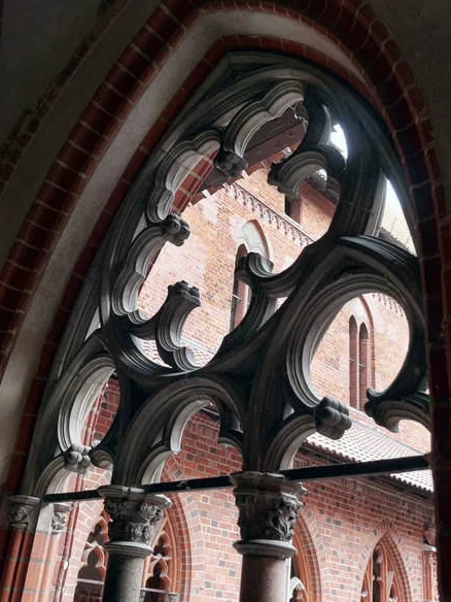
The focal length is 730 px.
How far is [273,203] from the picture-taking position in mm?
12530

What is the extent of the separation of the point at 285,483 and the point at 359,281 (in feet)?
2.90

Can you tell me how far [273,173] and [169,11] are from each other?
1.15 meters

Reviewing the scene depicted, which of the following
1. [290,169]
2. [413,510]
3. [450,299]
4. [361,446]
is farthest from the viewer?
[413,510]

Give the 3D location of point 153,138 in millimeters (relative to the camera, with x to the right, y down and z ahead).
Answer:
(-429, -972, 4391)

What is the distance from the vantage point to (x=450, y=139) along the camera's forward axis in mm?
2386

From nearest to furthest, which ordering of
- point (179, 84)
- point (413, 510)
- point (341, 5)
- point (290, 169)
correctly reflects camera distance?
point (341, 5)
point (290, 169)
point (179, 84)
point (413, 510)

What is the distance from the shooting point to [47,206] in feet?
13.7

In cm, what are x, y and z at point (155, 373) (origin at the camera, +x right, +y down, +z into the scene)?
(-35, 37, 369)

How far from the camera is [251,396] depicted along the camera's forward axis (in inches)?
126

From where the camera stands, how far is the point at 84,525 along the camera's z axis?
6.75m

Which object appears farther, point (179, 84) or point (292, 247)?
point (292, 247)

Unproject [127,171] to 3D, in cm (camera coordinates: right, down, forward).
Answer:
(-59, -77, 438)

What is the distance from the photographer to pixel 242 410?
10.5 ft

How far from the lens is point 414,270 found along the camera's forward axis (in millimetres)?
2778

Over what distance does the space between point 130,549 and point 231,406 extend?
789 mm

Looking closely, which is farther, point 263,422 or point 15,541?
point 15,541

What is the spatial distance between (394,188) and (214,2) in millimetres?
1559

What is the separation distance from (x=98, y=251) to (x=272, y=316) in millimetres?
1456

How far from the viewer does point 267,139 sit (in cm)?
649

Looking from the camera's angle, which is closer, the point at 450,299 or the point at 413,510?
the point at 450,299

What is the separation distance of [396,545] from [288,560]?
28.2ft

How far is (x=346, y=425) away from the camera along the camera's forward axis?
2843 mm
